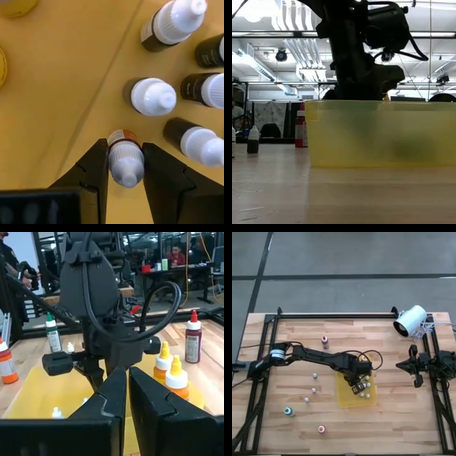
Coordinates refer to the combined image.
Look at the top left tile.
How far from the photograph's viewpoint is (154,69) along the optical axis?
124 mm

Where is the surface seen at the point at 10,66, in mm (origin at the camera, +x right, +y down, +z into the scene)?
(-57, -26, 113)

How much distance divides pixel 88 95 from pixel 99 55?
0.080 feet

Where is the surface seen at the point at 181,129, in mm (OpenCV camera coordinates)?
(39, 10, 111)

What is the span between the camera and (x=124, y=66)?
0.121m

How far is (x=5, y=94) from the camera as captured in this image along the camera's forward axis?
115 mm

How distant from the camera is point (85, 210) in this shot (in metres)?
0.042

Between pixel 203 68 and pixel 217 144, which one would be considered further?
pixel 203 68

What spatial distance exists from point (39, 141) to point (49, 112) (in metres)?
0.019

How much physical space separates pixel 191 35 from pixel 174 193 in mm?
97

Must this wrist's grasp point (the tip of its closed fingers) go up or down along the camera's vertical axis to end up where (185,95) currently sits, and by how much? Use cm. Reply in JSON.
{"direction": "up", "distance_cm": 3.0}

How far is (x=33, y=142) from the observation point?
122 millimetres

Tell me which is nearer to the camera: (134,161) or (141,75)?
(134,161)

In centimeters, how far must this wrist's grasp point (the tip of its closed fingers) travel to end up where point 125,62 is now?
5.1

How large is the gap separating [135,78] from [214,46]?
0.045 metres

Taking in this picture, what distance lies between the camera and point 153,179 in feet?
0.278

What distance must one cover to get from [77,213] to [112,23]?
0.350 ft

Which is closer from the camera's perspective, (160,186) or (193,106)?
(160,186)

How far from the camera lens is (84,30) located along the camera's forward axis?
11.5 centimetres

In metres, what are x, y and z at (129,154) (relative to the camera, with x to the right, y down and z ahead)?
(0.008, 0.019, 0.091)

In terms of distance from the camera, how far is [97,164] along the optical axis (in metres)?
0.074

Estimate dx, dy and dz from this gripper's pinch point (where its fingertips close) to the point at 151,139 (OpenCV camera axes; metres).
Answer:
(0.017, -0.002, 0.022)

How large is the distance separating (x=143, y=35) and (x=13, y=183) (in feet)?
0.388

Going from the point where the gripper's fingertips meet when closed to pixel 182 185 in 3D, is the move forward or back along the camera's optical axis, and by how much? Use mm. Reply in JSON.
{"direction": "back", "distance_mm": 47}

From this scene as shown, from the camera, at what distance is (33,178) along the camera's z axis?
0.126 meters
